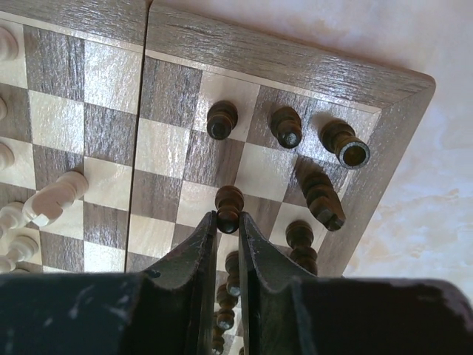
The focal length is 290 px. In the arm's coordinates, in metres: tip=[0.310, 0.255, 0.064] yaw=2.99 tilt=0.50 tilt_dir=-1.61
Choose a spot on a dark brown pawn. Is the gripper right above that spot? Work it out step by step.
Dark brown pawn: at (229, 197)
Going straight down, the gripper lands at: (229, 219)
Gap right in the picture ≈ 0.000 m
Gap up in the picture ≈ 0.009 m
Picture right, in the arm's axes = (cos(yaw), sin(yaw)) = (cos(2.99), sin(2.99)) = (-0.989, 0.151)
Picture up, in the arm's axes = (-sin(yaw), cos(yaw)) = (-0.151, -0.989)
Move = gap right * picture right + gap up * picture up = 0.000 * (-0.989, 0.151) + 0.009 * (-0.151, -0.989) = (-0.001, -0.009) m
Goal = tip + move = (0.310, 0.255) + (-0.001, -0.009) = (0.309, 0.246) m
Distance to move = sqrt((-0.001)^2 + (-0.009)^2) = 0.009 m
Lined up (within 0.02 m)? 0.009 < 0.02, so yes
